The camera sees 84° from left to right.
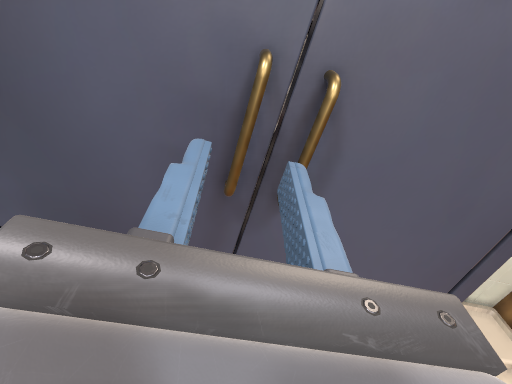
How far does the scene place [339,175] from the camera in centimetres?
25.5

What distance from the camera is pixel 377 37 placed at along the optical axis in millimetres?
196

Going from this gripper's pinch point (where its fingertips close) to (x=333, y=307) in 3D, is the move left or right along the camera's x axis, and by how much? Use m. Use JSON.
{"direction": "right", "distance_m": 0.022}

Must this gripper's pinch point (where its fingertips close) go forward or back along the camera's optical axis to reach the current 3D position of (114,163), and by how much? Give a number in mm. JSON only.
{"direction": "forward", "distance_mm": 94}

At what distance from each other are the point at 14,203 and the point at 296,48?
28.9 cm

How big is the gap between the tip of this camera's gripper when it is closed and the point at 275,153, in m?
0.095

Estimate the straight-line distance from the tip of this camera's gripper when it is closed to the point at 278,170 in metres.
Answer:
0.103

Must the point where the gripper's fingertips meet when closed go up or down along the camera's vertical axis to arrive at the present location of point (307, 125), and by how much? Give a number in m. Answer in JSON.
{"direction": "up", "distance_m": 0.041}

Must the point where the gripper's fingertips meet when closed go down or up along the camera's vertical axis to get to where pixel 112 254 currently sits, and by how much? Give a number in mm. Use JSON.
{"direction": "down", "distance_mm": 26}

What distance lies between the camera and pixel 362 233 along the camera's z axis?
11.51 inches

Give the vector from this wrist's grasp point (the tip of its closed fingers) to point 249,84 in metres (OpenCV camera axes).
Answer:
(0.000, -0.067, 0.060)

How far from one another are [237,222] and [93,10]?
0.654ft

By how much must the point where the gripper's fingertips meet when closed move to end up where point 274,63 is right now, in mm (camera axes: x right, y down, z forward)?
(19, -80, 52)

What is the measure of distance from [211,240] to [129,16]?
0.203 m

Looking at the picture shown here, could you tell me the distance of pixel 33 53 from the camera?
199 millimetres

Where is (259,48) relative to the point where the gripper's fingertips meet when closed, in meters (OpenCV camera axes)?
(0.008, -0.088, 0.047)

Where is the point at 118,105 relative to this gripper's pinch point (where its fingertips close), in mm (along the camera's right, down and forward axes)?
(-102, -54, 67)

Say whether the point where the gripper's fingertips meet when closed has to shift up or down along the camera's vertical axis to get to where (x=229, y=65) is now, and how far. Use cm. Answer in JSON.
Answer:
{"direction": "up", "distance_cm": 7.8}

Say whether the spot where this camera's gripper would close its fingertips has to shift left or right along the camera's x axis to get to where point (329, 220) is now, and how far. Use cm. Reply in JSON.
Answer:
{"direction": "right", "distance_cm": 3.5}

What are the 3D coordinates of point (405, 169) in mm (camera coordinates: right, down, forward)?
(134, -20, 252)
